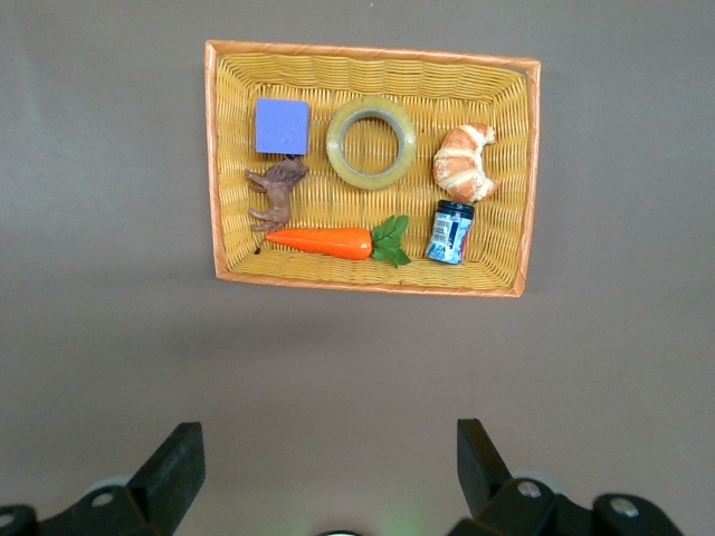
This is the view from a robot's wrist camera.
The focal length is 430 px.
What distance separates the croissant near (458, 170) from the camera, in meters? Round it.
The camera is 0.54 m from the croissant near (458, 170).
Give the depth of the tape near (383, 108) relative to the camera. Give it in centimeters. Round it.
Looks like 52 cm.
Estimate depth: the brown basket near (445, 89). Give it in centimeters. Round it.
It's 55 cm away.
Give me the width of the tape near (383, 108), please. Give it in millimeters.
Somewhere near 111 mm.
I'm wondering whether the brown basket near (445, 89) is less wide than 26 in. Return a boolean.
True
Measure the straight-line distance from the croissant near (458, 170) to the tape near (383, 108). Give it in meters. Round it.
Close to 0.12 m.
